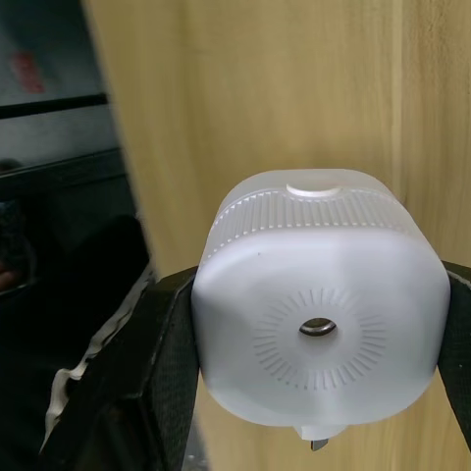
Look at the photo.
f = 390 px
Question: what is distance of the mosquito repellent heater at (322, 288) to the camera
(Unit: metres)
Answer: Roughly 0.080 m from the viewpoint.

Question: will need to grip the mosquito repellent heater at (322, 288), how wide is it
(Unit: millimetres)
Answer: Maybe 56 mm.

